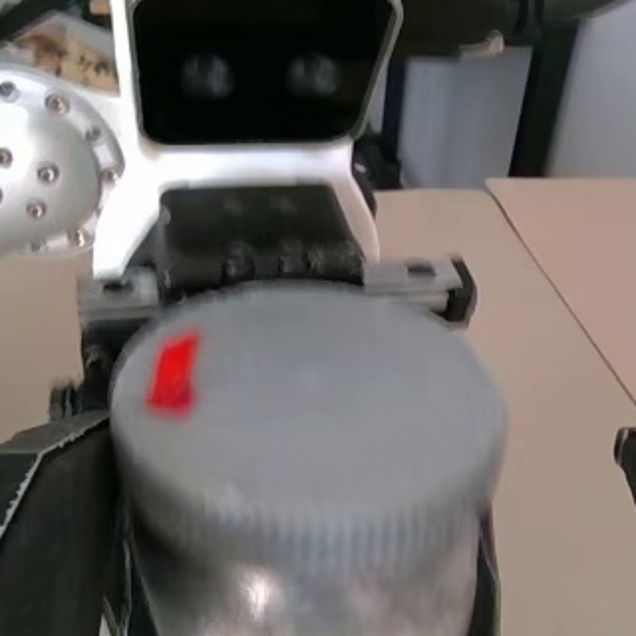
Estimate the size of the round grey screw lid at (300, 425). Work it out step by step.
True size: about 4.4 cm
Endpoints: (112, 406), (504, 446)
Size in the image = sqrt((504 - 112)^2 + (446 - 406)^2) = 394 px
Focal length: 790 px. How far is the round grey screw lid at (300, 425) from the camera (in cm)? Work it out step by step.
Depth = focal length * true size / size in the image = 790 * 4.4 / 394 = 8.8 cm
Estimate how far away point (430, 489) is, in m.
0.079
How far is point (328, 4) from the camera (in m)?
0.115
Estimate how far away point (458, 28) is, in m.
0.139
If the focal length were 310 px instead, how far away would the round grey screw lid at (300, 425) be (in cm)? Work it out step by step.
Depth = focal length * true size / size in the image = 310 * 4.4 / 394 = 3.5 cm
